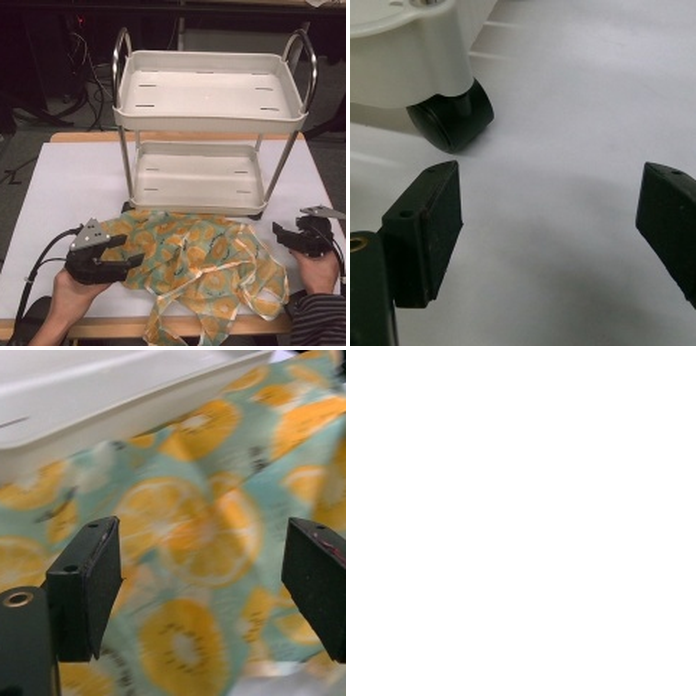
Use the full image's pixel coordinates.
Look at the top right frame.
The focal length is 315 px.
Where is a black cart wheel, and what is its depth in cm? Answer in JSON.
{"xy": [451, 115], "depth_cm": 13.8}
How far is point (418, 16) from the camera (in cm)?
9.6
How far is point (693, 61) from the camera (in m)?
0.185
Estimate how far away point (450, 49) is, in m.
0.109
